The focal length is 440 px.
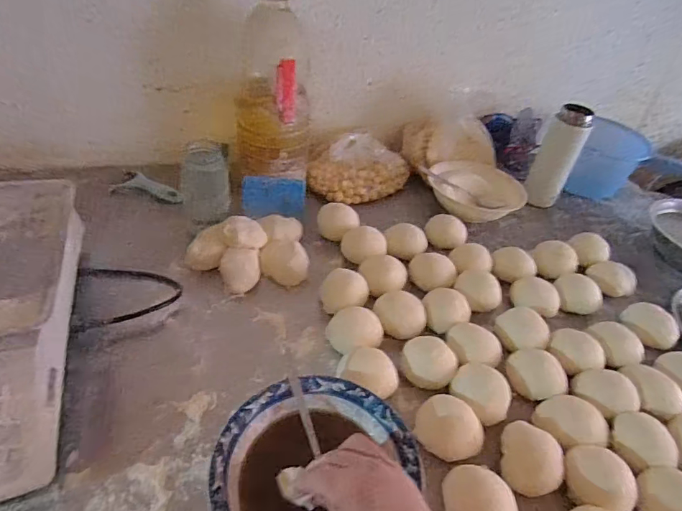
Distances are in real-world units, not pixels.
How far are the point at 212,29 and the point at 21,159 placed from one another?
1.241ft

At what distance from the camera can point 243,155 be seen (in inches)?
28.33

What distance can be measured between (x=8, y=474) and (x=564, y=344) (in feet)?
1.910

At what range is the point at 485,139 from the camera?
84.1 centimetres

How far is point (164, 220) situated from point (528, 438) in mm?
580

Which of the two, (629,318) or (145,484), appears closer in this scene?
(145,484)

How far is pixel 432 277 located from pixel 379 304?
0.344ft

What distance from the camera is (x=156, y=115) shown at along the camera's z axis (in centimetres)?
74.0

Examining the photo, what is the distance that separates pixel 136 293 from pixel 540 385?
0.495 m

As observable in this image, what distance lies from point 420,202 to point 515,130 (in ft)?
0.985

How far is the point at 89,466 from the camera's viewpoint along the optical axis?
397mm

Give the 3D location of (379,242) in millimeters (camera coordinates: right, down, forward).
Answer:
(58, -20, 648)

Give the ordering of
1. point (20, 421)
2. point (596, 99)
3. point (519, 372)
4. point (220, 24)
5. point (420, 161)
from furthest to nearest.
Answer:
1. point (596, 99)
2. point (420, 161)
3. point (220, 24)
4. point (519, 372)
5. point (20, 421)

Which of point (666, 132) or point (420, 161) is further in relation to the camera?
point (666, 132)

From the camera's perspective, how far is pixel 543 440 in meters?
0.414

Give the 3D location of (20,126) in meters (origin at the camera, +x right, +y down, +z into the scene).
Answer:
(-0.508, -0.204, 0.691)

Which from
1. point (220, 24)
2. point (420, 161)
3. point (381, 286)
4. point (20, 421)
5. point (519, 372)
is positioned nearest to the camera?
point (20, 421)

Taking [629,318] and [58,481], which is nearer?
[58,481]

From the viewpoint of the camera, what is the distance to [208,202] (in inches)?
24.57

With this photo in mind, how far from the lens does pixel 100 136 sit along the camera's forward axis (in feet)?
2.396

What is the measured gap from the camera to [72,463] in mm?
397

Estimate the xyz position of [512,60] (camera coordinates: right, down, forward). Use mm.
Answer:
(335, -380, 851)

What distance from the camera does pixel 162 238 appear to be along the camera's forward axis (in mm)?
659
